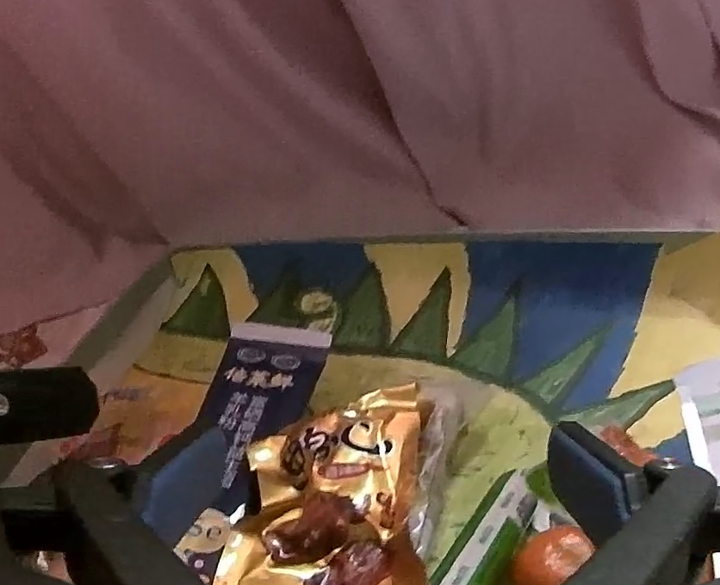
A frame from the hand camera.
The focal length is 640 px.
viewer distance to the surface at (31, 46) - 388 mm
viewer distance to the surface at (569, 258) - 314 mm
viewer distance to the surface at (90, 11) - 398 mm
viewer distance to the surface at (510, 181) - 502 mm
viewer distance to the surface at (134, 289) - 344 mm
